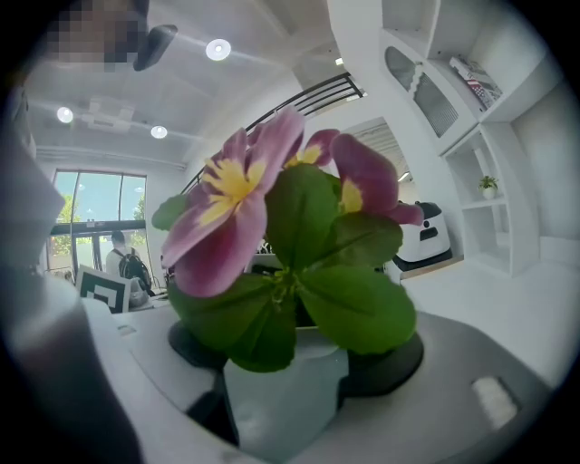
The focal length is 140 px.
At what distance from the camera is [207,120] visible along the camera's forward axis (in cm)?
273.7

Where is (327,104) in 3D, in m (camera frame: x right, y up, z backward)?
(0.607, 2.069, -1.749)

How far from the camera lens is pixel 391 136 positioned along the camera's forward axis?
1909 millimetres

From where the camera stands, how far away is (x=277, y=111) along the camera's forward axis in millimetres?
2160

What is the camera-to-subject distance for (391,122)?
1.132 meters

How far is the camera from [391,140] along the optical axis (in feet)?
6.635

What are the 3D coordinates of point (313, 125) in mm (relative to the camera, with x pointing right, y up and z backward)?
(328, 1543, -1723)

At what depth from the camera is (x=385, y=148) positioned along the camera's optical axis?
2.191m

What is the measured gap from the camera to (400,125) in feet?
3.276

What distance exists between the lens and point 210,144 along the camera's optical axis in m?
3.195

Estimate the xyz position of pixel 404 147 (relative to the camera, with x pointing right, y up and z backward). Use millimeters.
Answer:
(1277, 924, -1126)

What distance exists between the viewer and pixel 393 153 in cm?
231.9
